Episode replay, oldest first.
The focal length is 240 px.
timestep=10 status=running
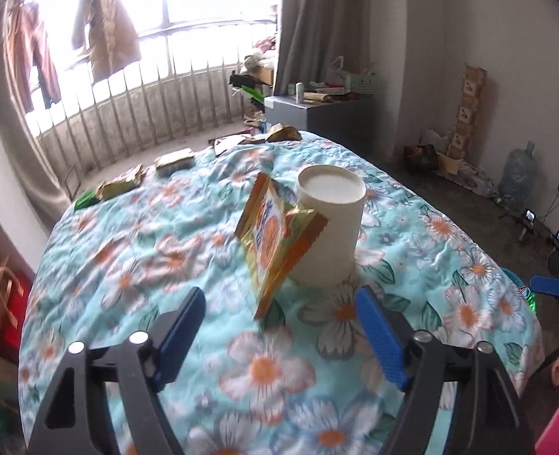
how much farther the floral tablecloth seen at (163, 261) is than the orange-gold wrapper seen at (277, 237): 6.9 cm.
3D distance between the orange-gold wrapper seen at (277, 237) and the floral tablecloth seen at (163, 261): 14.4 cm.
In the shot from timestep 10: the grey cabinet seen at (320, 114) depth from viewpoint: 105.1 cm.
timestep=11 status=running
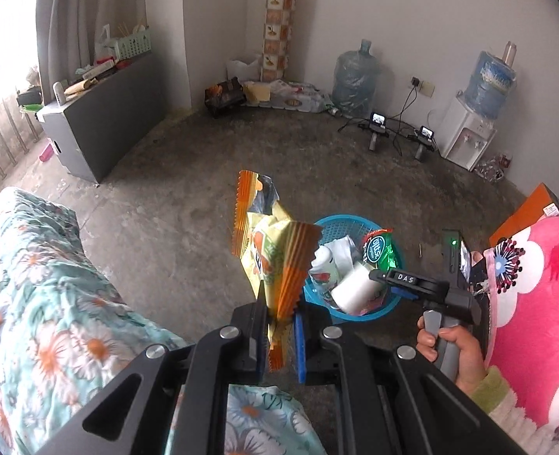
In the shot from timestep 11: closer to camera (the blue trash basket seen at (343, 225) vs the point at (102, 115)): The blue trash basket seen at (343, 225).
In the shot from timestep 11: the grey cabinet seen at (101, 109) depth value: 71.2 cm.
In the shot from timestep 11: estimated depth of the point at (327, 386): 52.1 cm.
